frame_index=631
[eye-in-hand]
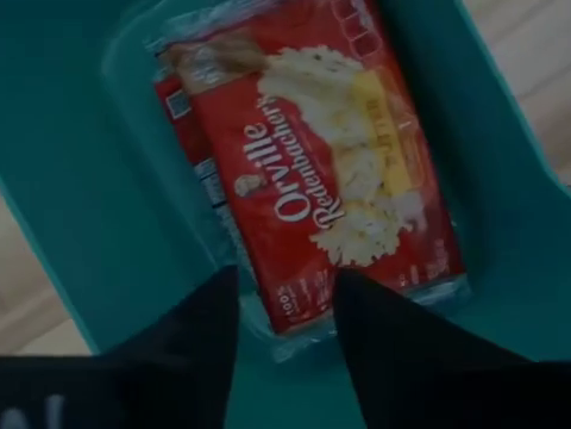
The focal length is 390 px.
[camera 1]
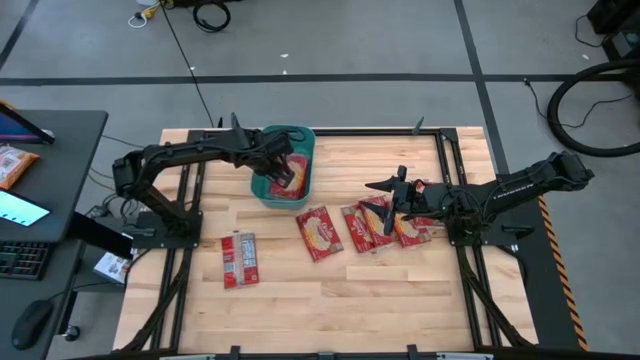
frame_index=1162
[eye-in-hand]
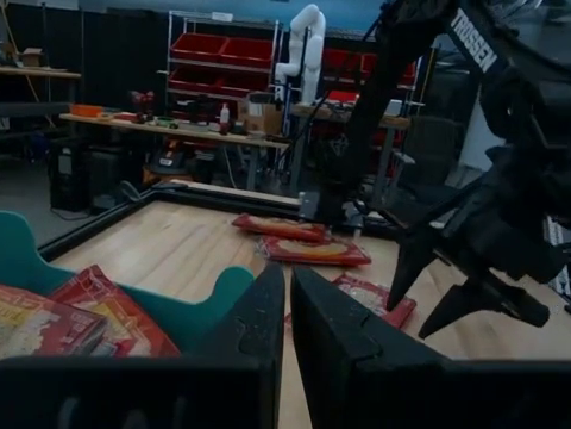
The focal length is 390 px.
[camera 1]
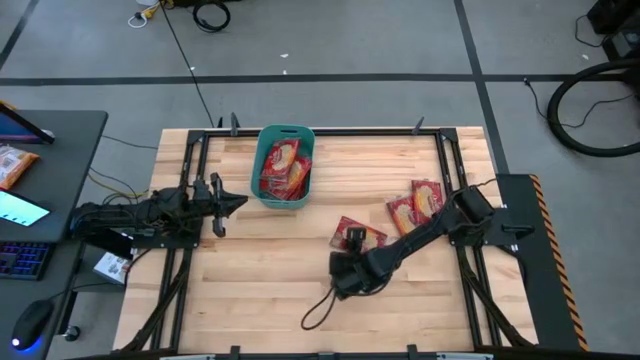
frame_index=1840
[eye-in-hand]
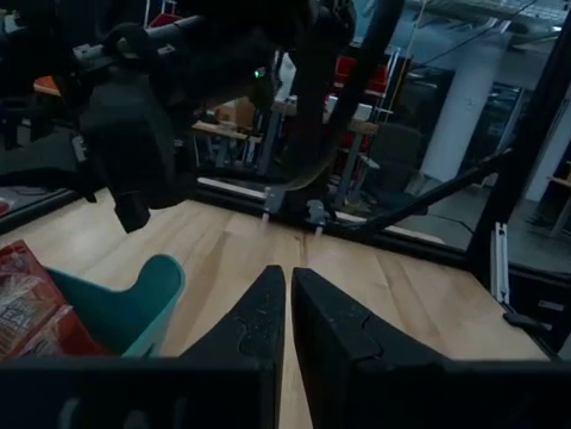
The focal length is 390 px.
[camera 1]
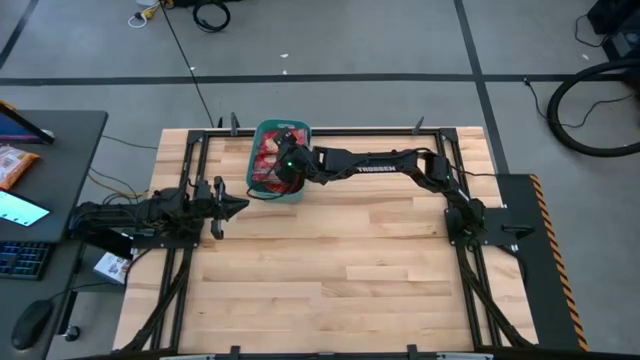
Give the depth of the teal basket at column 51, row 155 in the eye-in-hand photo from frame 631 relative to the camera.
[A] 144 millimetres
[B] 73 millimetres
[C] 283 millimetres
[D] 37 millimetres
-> A
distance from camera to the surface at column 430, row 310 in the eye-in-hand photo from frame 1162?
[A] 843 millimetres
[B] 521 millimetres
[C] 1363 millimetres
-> B
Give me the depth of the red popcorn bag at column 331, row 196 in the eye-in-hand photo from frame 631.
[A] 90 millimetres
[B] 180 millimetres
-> B
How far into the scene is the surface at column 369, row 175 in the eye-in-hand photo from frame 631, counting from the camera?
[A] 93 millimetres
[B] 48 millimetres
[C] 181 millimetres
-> C
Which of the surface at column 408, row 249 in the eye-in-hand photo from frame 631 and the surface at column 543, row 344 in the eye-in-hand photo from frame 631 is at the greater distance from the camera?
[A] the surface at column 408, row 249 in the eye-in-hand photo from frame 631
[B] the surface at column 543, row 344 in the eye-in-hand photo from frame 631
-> A
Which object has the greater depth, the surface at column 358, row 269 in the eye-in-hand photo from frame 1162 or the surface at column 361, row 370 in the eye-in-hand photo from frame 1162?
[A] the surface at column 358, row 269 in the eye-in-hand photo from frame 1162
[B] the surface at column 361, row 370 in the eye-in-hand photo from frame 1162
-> A
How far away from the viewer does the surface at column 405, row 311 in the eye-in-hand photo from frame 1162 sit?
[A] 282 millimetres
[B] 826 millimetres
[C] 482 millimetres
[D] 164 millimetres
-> C
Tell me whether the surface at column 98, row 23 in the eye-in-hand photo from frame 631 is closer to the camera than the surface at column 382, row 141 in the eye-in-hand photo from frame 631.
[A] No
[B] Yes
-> A
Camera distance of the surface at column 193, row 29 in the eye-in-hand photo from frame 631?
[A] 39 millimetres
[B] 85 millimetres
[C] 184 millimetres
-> C
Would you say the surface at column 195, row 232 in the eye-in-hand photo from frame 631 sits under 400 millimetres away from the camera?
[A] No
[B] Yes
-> B
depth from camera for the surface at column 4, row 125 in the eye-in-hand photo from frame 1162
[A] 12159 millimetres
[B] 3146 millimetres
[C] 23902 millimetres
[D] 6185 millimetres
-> B
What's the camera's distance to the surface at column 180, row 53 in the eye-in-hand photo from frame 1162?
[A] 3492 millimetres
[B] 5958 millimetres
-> A
